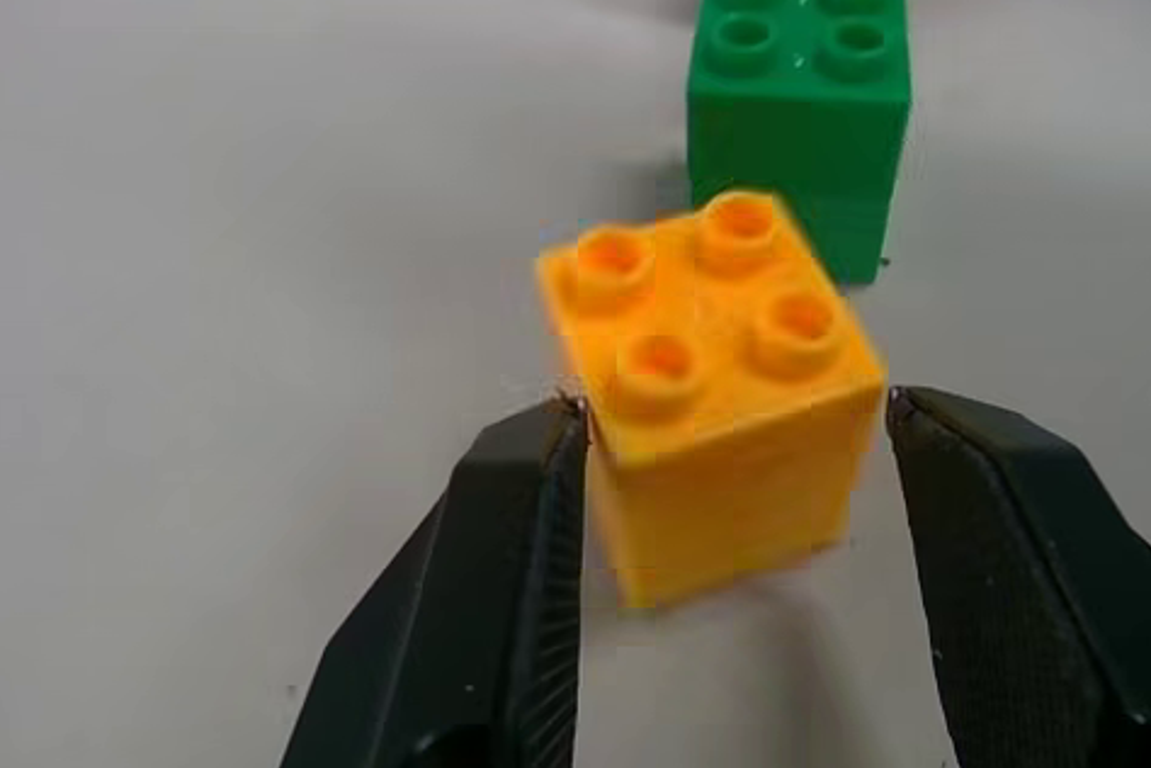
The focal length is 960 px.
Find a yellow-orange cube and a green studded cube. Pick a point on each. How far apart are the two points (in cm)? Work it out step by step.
Yellow-orange cube: pixel (729, 373), depth ≈ 9.9 cm
Green studded cube: pixel (797, 71), depth ≈ 13.4 cm
Difference in the image plane ≈ 4.4 cm
Depth difference = 13.4 − 9.9 = 3.5 cm
Distance = √(difference in the image plane² + depth difference²) = √(4.4² + 3.5²) = 5.6 cm
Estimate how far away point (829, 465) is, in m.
0.108
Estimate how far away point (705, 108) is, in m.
0.133
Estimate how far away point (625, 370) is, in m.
0.098
